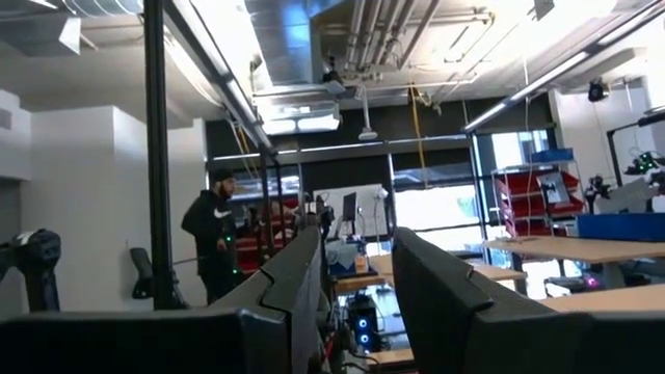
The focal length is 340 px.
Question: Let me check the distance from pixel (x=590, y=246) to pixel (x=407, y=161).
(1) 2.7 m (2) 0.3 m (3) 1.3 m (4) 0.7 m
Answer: 1

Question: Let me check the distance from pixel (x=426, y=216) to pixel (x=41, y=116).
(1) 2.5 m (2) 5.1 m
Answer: 2

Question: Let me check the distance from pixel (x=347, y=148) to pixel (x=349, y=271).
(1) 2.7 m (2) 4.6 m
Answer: 1

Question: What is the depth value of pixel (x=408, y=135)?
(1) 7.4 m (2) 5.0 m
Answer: 2

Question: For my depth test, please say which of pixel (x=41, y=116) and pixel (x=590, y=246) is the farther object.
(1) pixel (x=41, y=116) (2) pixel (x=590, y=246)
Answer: 1

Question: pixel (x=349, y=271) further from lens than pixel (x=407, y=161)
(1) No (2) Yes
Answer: 1

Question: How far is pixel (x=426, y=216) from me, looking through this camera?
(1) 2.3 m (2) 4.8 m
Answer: 2

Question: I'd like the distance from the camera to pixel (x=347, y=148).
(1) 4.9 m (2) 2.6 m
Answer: 1

